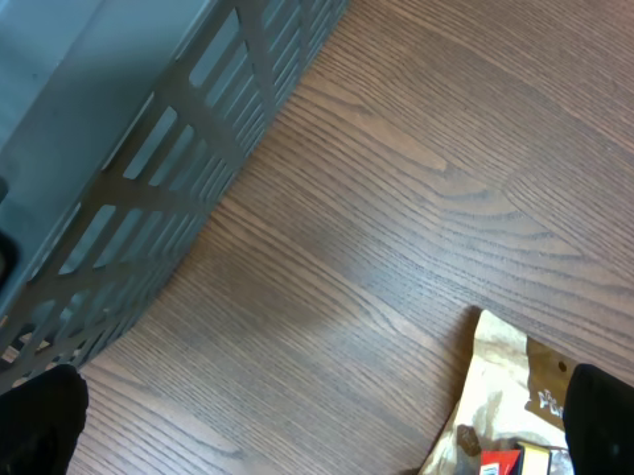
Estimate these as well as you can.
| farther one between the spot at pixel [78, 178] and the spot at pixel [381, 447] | the spot at pixel [381, 447] |
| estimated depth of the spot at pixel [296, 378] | 13.4 inches |
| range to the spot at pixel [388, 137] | 13.5 inches |
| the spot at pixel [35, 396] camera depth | 3.0 inches |
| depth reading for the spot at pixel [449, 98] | 13.6 inches |
